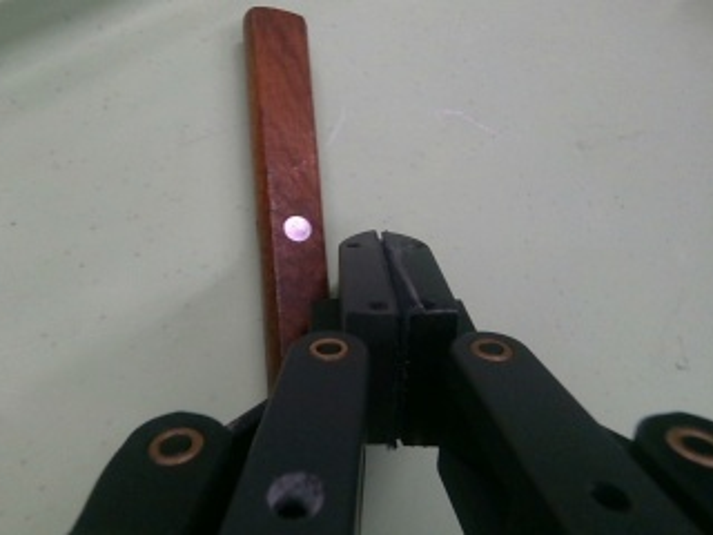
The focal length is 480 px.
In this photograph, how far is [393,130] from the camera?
0.134 meters

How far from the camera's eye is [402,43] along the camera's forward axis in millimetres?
148

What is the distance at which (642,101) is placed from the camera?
18.0cm

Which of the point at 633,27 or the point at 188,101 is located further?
the point at 633,27

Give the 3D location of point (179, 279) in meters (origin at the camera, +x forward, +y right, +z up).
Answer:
(0.099, -0.037, -0.003)

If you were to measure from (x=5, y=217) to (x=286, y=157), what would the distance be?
59mm

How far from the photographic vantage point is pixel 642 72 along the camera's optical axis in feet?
0.615

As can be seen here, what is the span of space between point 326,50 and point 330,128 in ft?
0.087

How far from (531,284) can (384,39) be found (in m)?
0.084

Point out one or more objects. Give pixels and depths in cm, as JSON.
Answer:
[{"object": "brown wooden riveted utensil handle", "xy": [286, 168], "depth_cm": 11.0}]

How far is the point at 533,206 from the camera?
0.466 feet

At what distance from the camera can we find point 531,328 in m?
0.126

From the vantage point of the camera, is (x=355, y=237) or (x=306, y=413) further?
(x=355, y=237)

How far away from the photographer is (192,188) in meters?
0.107

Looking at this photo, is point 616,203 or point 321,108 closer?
point 321,108

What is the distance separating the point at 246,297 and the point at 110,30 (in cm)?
7.5

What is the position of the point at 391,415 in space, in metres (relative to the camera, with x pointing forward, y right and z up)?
(0.078, 0.005, -0.024)

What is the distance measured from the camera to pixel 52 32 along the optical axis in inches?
4.20
